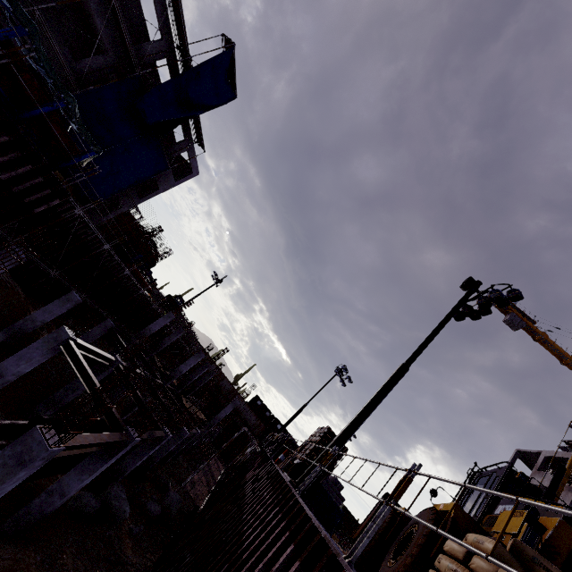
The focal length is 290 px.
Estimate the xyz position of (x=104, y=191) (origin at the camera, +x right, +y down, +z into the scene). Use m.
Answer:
(-14.99, -7.77, 23.58)

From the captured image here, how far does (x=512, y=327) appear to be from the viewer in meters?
51.2

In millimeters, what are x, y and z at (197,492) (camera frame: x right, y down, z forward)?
(-4994, 11570, 16062)

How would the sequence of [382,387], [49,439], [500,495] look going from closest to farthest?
[500,495] → [49,439] → [382,387]

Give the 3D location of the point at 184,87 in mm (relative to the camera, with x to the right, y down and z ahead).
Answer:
(-7665, -15025, 21609)

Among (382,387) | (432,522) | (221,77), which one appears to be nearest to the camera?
(432,522)

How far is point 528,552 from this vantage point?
2.98 meters

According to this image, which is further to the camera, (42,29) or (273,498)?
(42,29)

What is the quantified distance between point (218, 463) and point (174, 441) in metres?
11.6

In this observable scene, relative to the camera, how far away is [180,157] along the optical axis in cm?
3234

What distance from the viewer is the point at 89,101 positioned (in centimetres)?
1842

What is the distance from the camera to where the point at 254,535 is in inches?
206

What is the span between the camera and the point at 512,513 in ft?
7.20

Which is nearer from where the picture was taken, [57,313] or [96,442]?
[96,442]

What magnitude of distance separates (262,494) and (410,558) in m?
3.92

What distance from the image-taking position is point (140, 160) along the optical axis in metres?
23.8

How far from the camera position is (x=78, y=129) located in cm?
971

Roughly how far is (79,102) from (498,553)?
25.8 meters

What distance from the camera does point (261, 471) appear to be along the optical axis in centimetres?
1073

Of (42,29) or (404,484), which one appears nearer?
(404,484)

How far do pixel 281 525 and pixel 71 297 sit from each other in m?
18.4

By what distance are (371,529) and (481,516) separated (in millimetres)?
4838

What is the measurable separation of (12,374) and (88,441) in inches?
238
